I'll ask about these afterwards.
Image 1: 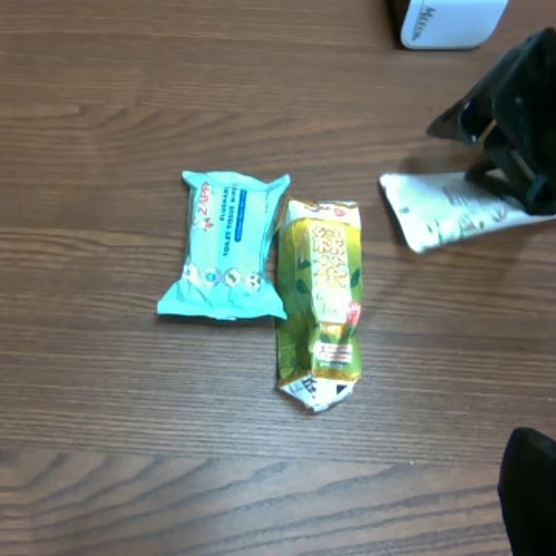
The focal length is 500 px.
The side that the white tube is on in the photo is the right.
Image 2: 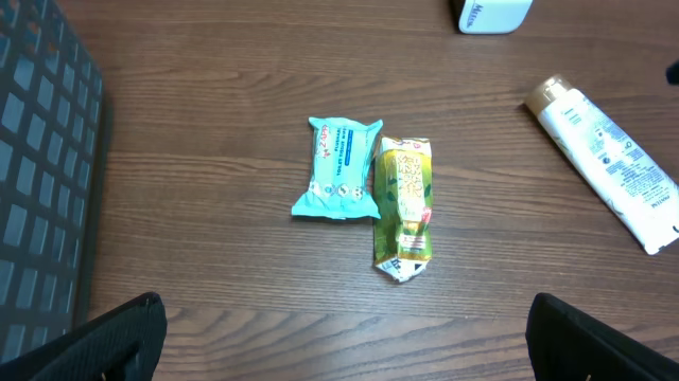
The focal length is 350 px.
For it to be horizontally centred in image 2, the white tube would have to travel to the left.
